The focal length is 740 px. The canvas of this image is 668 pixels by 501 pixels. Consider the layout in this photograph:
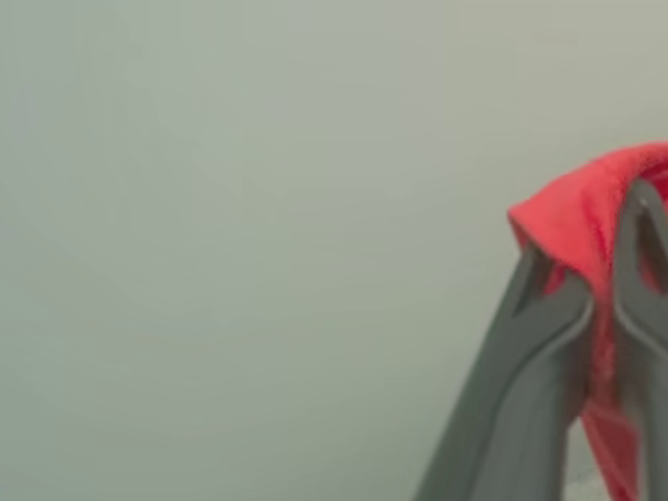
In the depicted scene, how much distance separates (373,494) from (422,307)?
0.662ft

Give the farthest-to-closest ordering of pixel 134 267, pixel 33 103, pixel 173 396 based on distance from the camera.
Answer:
pixel 173 396 → pixel 134 267 → pixel 33 103

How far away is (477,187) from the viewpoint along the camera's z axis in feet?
1.867

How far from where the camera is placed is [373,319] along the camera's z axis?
24.79 inches

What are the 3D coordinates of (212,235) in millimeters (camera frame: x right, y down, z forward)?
(-84, -14, 599)

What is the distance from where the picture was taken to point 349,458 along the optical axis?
0.699 metres

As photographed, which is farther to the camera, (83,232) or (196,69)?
(83,232)

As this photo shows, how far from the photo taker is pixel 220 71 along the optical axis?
0.536 m

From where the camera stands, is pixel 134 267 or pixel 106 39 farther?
pixel 134 267

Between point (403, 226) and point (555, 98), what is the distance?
0.155 metres

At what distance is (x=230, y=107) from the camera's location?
549 millimetres

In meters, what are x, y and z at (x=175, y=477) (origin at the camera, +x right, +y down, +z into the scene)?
(-0.125, 0.189, 0.712)

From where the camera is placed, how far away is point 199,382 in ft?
2.176

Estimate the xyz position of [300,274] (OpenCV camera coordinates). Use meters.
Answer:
(-0.023, 0.017, 0.611)

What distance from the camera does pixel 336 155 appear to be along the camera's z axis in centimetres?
56.2

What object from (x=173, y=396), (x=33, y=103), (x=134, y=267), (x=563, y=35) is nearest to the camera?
(x=563, y=35)

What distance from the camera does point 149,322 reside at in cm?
63.6

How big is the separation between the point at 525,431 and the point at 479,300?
556 millimetres

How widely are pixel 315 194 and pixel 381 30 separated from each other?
0.134m

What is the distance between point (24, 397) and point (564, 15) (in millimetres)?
508

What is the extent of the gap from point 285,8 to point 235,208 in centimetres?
15.4

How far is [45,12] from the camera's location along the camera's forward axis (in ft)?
1.716
